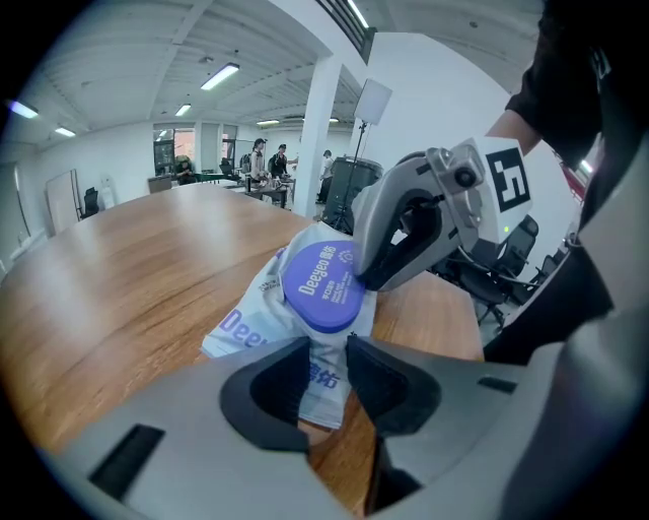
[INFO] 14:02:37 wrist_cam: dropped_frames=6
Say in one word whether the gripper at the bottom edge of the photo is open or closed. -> Open
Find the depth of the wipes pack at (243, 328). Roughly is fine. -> 10 cm
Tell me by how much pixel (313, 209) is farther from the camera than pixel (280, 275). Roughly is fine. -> 216 cm
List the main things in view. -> Table, plastic packet, two grippers, people, chairs, ceiling lights
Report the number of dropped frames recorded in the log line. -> The log line records 6 dropped frames.
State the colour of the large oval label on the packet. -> The large oval label is purple.
